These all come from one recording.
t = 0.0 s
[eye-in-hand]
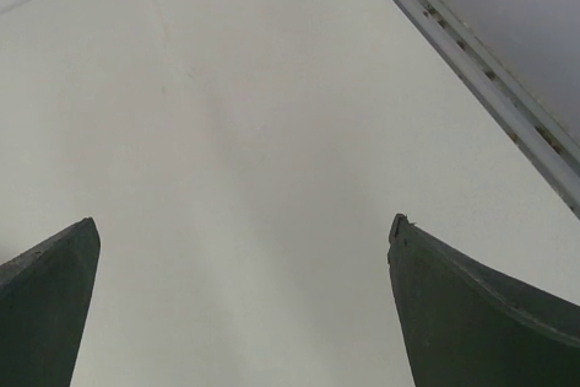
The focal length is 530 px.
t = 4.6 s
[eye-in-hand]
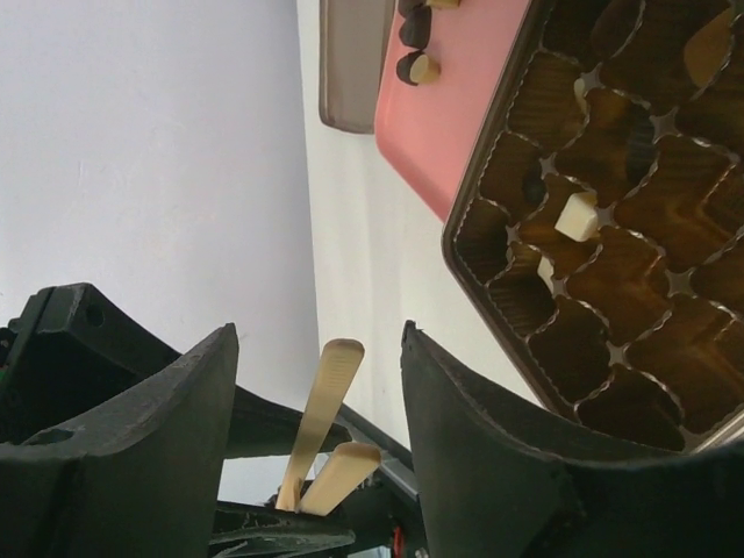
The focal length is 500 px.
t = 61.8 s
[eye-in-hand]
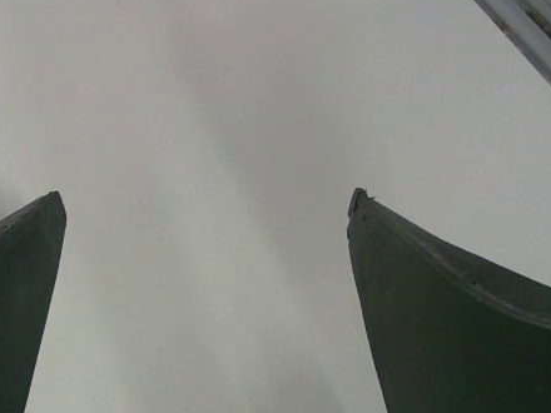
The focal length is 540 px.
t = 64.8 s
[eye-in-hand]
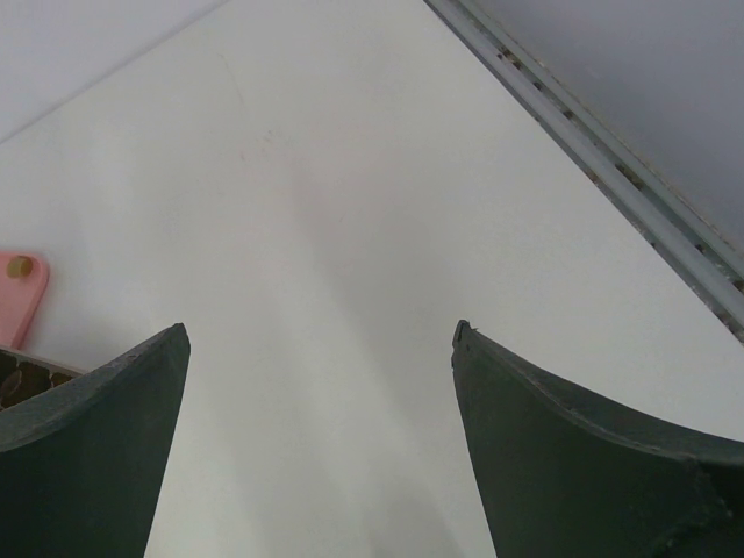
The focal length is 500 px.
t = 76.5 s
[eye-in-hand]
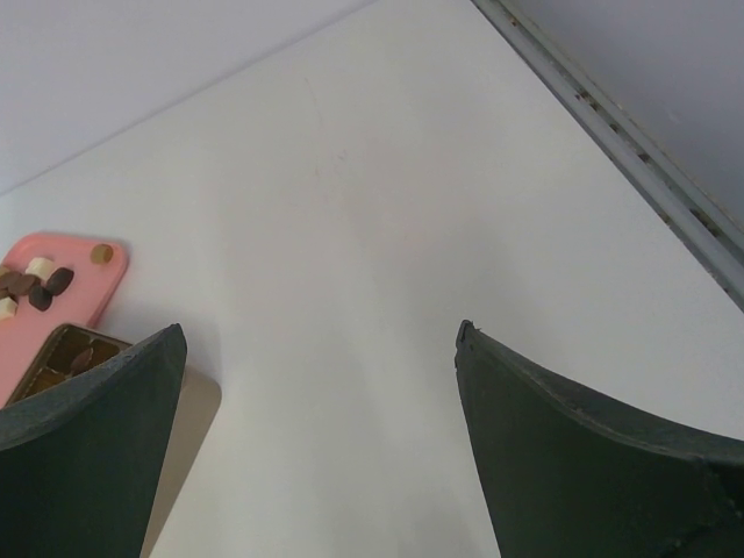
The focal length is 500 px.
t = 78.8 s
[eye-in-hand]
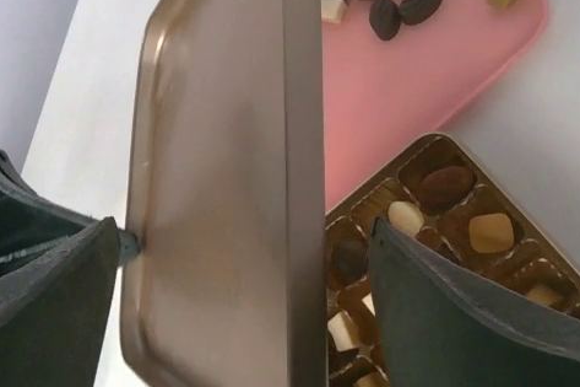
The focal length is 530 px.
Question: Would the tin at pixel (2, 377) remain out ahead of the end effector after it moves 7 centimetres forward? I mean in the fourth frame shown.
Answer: yes

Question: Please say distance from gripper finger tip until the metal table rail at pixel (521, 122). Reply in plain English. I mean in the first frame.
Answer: I'd put it at 39.9 centimetres.

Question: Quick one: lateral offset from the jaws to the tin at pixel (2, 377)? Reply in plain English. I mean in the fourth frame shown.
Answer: Close to 28.5 centimetres to the left.

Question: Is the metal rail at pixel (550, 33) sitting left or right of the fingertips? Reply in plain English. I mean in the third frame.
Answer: From what I can see, right.

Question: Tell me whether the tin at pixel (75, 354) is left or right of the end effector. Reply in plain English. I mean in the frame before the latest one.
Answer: Left for the tin at pixel (75, 354).

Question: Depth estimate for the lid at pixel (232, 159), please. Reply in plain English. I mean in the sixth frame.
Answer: Somewhere near 19.4 centimetres.

